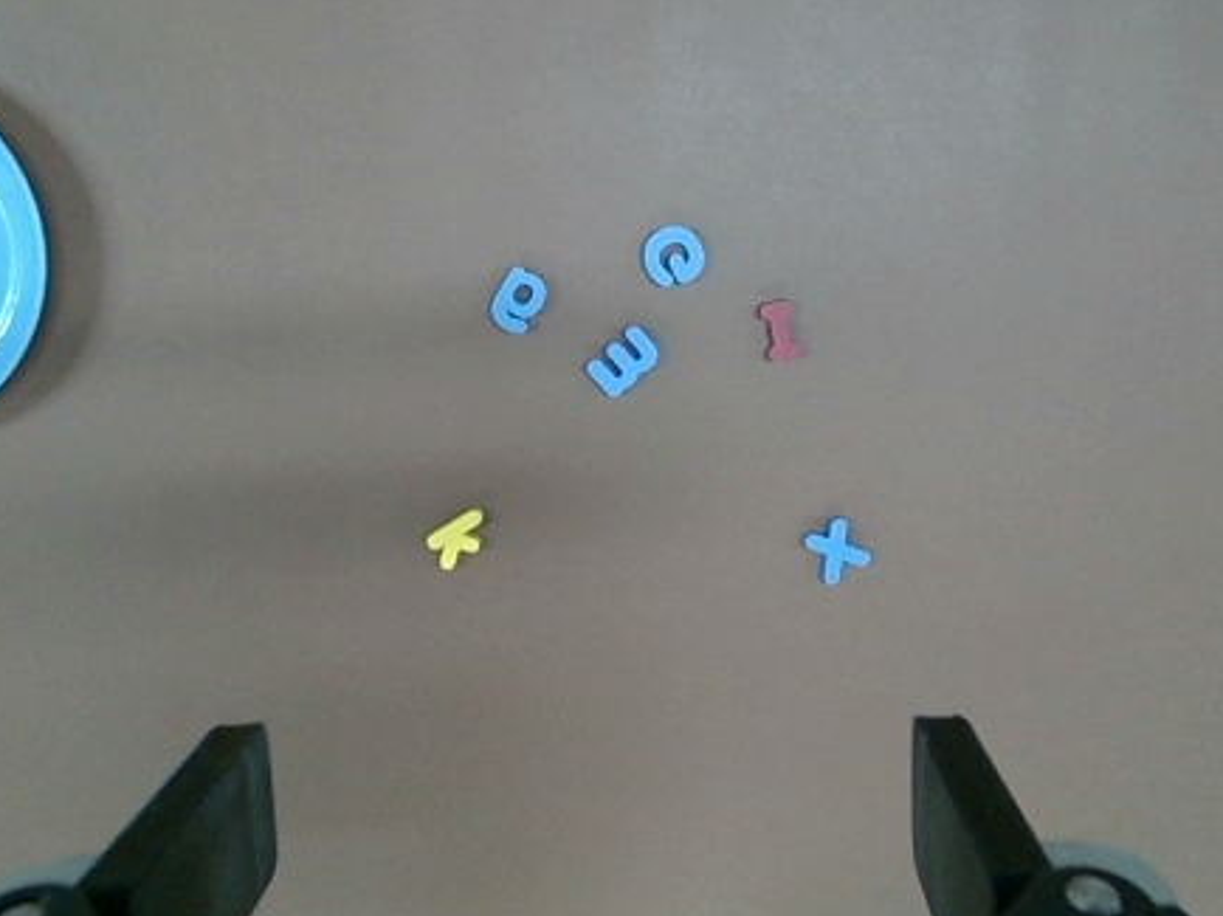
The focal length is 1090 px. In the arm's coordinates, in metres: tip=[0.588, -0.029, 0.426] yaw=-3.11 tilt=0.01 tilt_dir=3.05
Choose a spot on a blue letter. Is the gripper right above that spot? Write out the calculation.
Blue letter: at (618, 370)
Spot straight below the gripper: (628, 359)
Error right in the picture ≈ -0.006 m
Error up in the picture ≈ -0.006 m
Picture right, in the arm's axes = (cos(yaw), sin(yaw)) = (cos(-3.11), sin(-3.11)) = (-1.000, -0.032)
Picture up, in the arm's axes = (-sin(yaw), cos(yaw)) = (0.032, -1.000)
Move = error right * picture right + error up * picture up = -0.006 * (-1.000, -0.032) + (-0.006) * (0.032, -1.000) = (0.006, 0.006) m
Goal = tip + move = (0.588, -0.029) + (0.006, 0.006) = (0.594, -0.023) m
Length of the move = sqrt(0.006^2 + 0.006^2) = 0.008 m
Lined up (within 0.02 m)? 0.008 < 0.02, so yes
